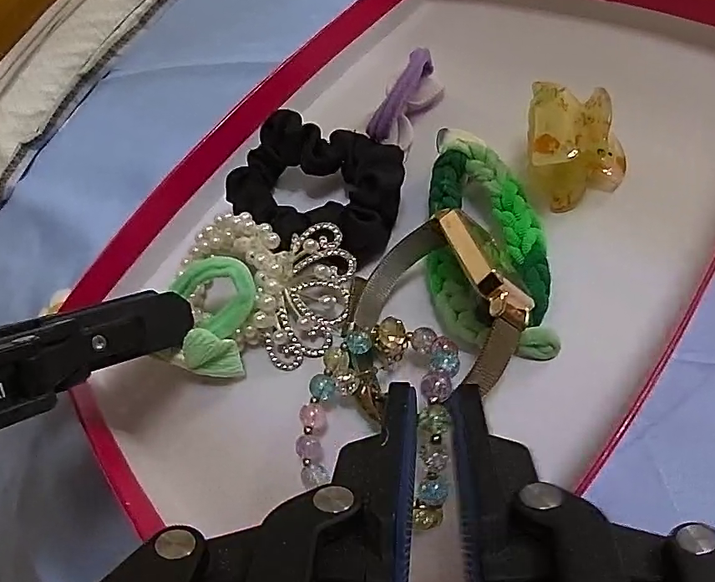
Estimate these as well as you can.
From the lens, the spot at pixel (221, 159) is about 24.0 centimeters away.
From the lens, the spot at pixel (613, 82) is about 18.0 centimeters away.
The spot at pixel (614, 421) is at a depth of 12.3 centimeters.
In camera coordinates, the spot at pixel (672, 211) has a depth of 14.4 centimeters.
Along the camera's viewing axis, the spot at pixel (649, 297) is 13.6 centimeters out.
